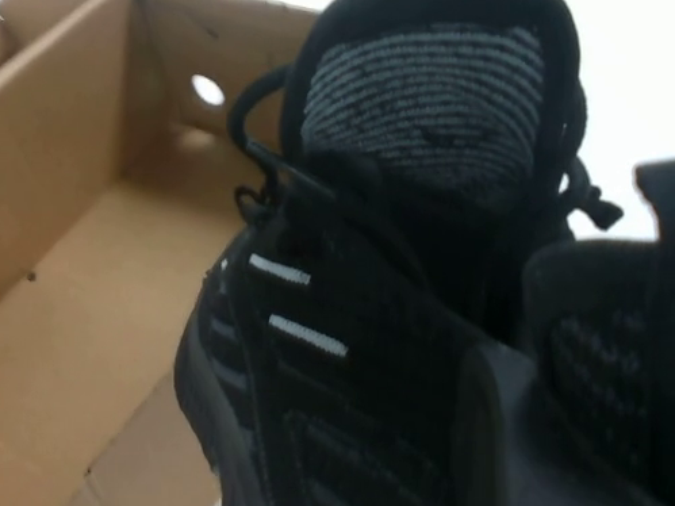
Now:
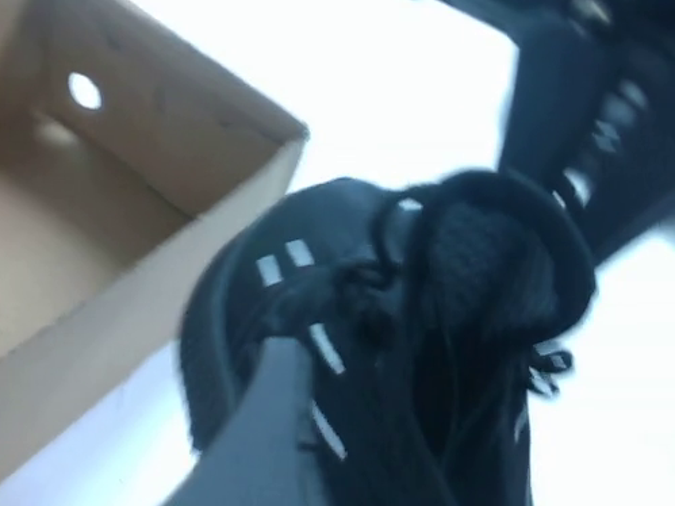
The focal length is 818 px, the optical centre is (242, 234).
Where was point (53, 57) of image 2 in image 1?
[169, 69]
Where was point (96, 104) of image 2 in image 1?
[220, 97]
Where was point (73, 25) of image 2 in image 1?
[174, 32]
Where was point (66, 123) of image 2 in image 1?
[203, 126]
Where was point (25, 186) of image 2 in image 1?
[182, 199]
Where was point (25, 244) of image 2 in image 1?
[196, 252]
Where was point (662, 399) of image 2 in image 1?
out of view
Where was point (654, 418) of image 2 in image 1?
out of view
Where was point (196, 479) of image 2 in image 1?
on the gripper
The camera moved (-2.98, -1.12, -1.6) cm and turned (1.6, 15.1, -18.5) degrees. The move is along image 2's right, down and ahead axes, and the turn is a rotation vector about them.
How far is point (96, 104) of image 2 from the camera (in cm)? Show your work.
Same point in image 1: (220, 97)
Lens distortion: small
With the camera's turn undone = (220, 97) rotated by (-1.6, -15.1, 18.5) degrees = (45, 80)
Parallax in x = 45 - 96 = -51 px
Pixels from centre = 45 - 242 = -197 px
Depth = (focal length * move right - pixels from centre * move ahead) / parallax = (818 * (-2.98) - (-197) * (-1.6)) / (-51) = (-2437.64 - 315.2) / (-51) = -2752.84 / (-51) = 54.0 cm
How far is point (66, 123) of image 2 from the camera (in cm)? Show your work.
Same point in image 1: (203, 126)
Lens distortion: small
With the camera's turn undone = (203, 126) rotated by (-1.6, -15.1, 18.5) degrees = (18, 102)
Parallax in x = 18 - 66 = -48 px
Pixels from centre = 18 - 242 = -224 px
Depth = (focal length * move right - pixels from centre * move ahead) / parallax = (818 * (-2.98) - (-224) * (-1.6)) / (-48) = (-2437.64 - 358.4) / (-48) = -2796.04 / (-48) = 58.3 cm
